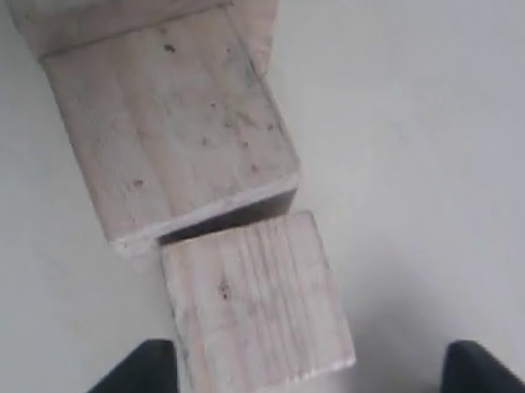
the smallest cube located at (258, 312) - width - 47 mm
the smallest cube located at (258, 312) distance to camera - 180 mm
